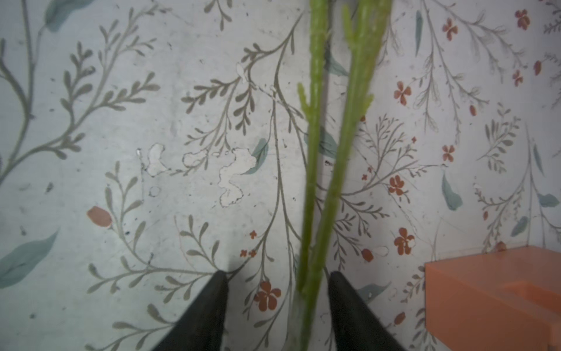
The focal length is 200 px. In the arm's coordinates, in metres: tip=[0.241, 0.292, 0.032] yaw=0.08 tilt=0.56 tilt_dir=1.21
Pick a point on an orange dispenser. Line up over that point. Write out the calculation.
Orange dispenser: pixel (493, 295)
Going straight down, the gripper lands at: (272, 268)
Error right in the picture ~ 0.110 m
Error up in the picture ~ -0.009 m
Picture right, in the arm's axes = (cos(yaw), sin(yaw)) = (cos(0.08), sin(0.08)) = (0.997, 0.080)
Picture up, in the arm's axes = (-sin(yaw), cos(yaw)) = (-0.080, 0.997)
Move = error right * picture right + error up * picture up = 0.110 * (0.997, 0.080) + (-0.009) * (-0.080, 0.997) = (0.110, 0.000) m
Goal = tip + move = (0.241, 0.292) + (0.110, 0.000) = (0.351, 0.292) m
Length of the move = sqrt(0.110**2 + 0.000**2) = 0.110 m
Lined up already (within 0.02 m)? 0.110 >= 0.02, so no
